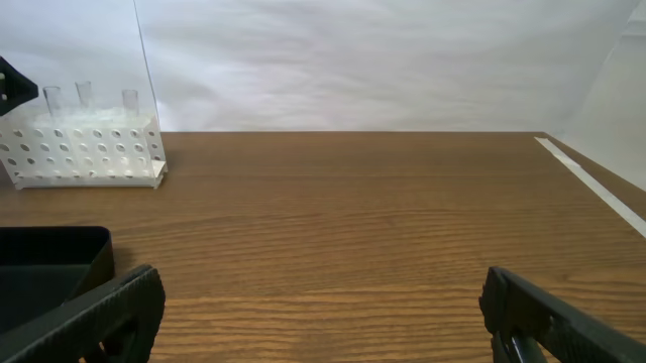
[request] Would you say the spot at 209,247 or the spot at 23,320 is farther from the camera?
[reply] The spot at 209,247
[request] I'm trying to tell which is farther from the camera, the spot at 182,164 or the spot at 617,148.
[reply] The spot at 617,148
[request] How far away from the viewer does the spot at 543,157 sit? Round it.
[reply] 0.60 meters
[request] The spot at 171,325 is how far from the camera? Round it.
[reply] 0.27 meters
[request] What's the z-distance of the spot at 281,77 from the camera? Round it.
[reply] 0.58 meters
[request] Tell me the distance between the spot at 171,325 and the spot at 209,247. Round it.
[reply] 0.10 meters
